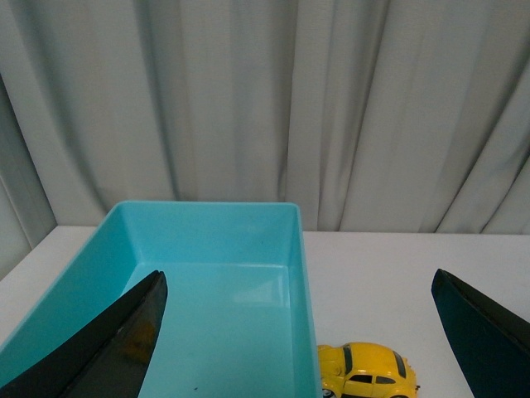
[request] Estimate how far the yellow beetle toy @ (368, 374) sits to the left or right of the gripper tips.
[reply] Right: 8.6 centimeters.
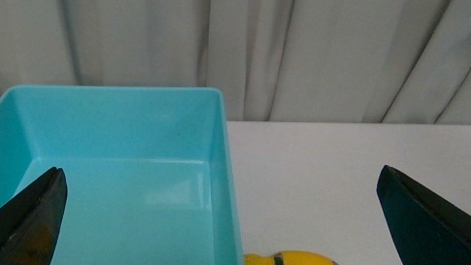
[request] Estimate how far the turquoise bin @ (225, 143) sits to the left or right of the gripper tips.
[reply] Right: 3.1 centimeters.
